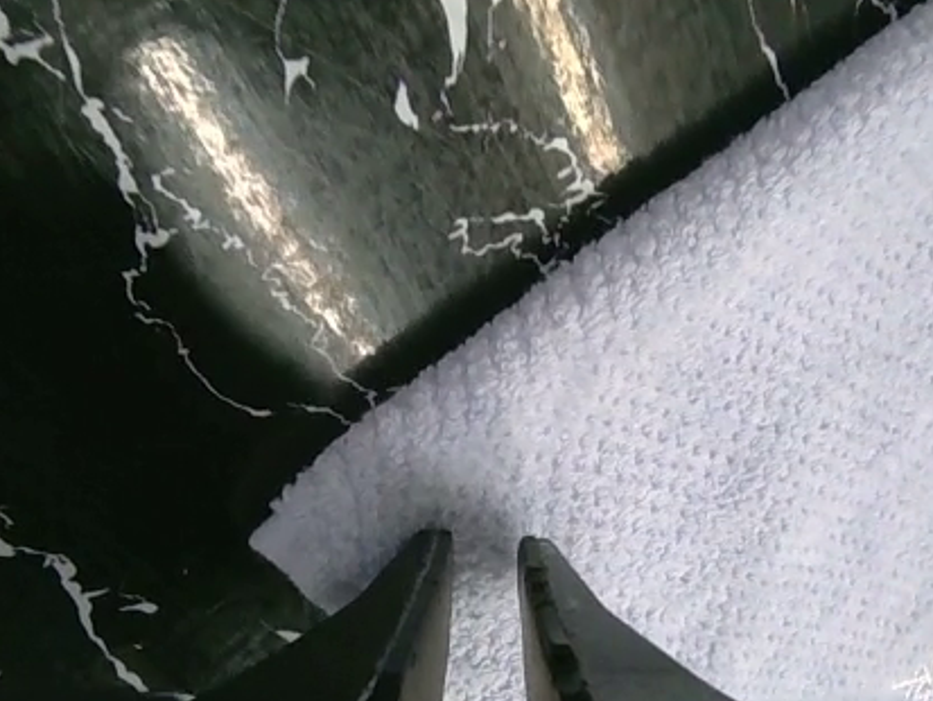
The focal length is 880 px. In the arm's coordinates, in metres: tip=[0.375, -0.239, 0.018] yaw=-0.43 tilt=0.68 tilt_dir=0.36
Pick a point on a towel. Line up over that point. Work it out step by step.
Towel: at (843, 419)
Spot straight below the gripper: (472, 553)
Gap right in the image ≈ 0.088 m
Gap up in the image ≈ 0.010 m
Image right, in the arm's axes = (cos(yaw), sin(yaw)) = (cos(-0.43), sin(-0.43)) = (0.909, -0.417)
Image up, in the arm's axes = (-sin(yaw), cos(yaw)) = (0.417, 0.909)
Move = gap right * image right + gap up * image up = 0.088 * (0.909, -0.417) + 0.010 * (0.417, 0.909) = (0.084, -0.028) m
New position = tip + move = (0.375, -0.239) + (0.084, -0.028) = (0.459, -0.267) m
Distance to move = sqrt(0.084^2 + (-0.028)^2) = 0.089 m
Lined up before the move (within 0.02 m)? 0.089 >= 0.02, so no
